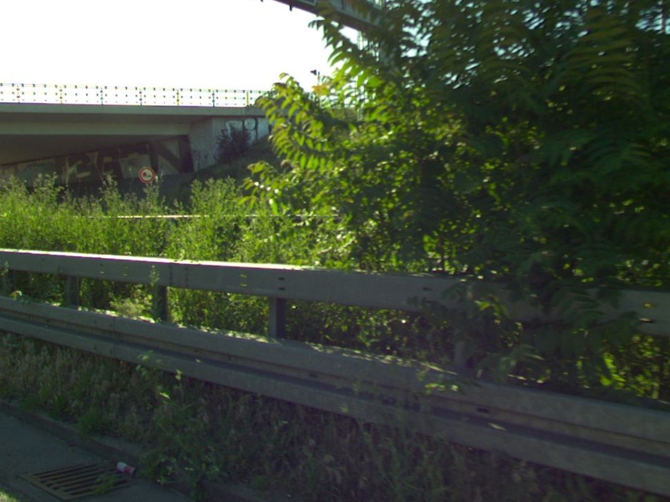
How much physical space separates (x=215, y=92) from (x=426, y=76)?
121ft

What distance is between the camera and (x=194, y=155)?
40.4 m

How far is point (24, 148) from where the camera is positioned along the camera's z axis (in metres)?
45.2

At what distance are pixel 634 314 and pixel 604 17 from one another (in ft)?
3.86

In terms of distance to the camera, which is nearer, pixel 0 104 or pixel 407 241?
pixel 407 241

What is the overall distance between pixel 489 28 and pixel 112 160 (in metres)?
47.2

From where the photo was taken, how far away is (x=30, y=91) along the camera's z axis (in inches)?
1339

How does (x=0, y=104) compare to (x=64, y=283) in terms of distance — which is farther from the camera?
(x=0, y=104)

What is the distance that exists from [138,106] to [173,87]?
8.21ft

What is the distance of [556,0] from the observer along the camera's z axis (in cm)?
262

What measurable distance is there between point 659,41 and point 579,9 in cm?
36

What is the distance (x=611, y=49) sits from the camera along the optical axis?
2.47 metres

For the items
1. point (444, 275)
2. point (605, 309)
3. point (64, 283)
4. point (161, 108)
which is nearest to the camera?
point (605, 309)

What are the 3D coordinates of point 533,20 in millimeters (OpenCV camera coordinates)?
(893, -1019, 2894)

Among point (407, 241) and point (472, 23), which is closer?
point (472, 23)

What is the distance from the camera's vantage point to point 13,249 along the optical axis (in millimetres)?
7178

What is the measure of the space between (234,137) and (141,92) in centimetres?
604

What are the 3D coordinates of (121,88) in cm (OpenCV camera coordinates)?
(-1256, -930, 3599)

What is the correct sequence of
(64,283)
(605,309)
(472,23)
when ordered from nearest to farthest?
(605,309)
(472,23)
(64,283)

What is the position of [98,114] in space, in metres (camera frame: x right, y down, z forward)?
(-14.03, -7.86, 36.32)

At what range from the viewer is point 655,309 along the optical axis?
2536 mm

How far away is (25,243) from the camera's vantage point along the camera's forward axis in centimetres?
701

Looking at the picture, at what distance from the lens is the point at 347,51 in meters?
3.08
